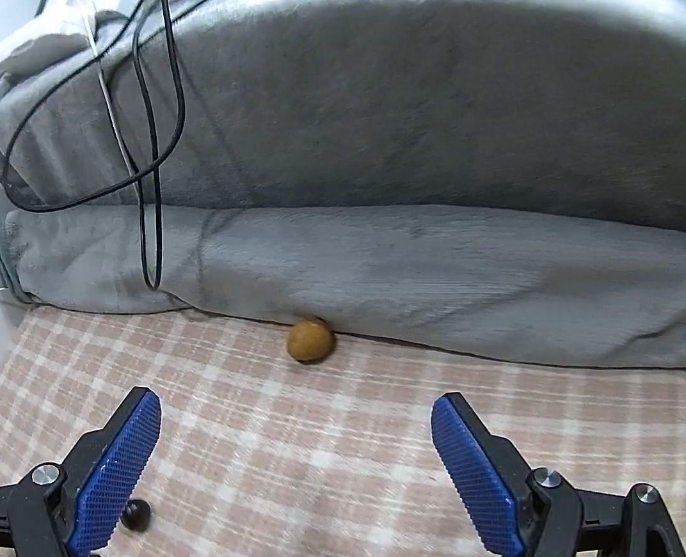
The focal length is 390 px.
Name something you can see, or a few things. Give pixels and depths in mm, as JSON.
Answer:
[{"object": "small brown fruit", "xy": [310, 340], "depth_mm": 245}]

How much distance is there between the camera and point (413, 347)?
25.4cm

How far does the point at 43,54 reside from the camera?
0.215 m

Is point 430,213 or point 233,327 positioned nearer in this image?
point 430,213

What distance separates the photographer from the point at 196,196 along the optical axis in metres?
0.278

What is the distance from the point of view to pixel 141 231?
276mm

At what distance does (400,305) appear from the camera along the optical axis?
0.747 ft

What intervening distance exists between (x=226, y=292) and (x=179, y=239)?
0.051 metres

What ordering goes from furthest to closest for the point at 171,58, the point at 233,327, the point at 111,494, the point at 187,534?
the point at 233,327
the point at 187,534
the point at 171,58
the point at 111,494

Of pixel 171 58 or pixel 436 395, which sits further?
pixel 436 395

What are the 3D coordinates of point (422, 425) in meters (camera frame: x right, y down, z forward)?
(0.049, 0.087, 0.222)

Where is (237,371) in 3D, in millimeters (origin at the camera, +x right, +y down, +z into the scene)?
(-72, 65, 263)

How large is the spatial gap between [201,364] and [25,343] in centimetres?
23.2

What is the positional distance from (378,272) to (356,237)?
0.94 inches

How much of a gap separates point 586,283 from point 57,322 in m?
0.449

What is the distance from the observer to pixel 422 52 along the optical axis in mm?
157

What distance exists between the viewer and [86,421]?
0.251 m

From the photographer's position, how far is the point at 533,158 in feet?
0.611
